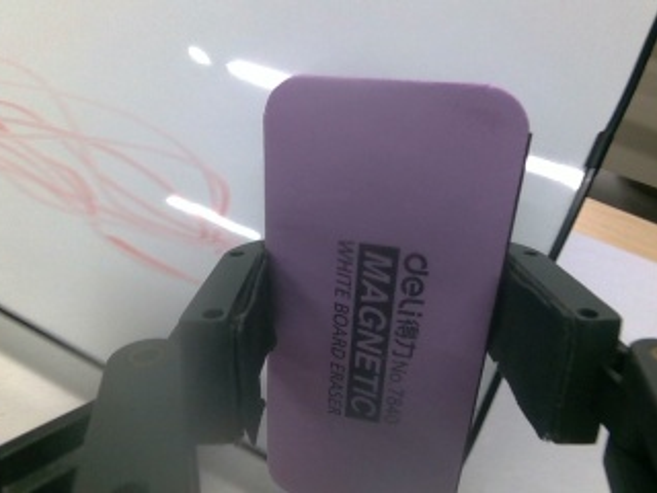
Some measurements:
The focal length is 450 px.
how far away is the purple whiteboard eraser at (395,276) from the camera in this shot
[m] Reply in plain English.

About 0.084 metres from the camera.

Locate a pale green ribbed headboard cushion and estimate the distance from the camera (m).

I don't see a pale green ribbed headboard cushion.

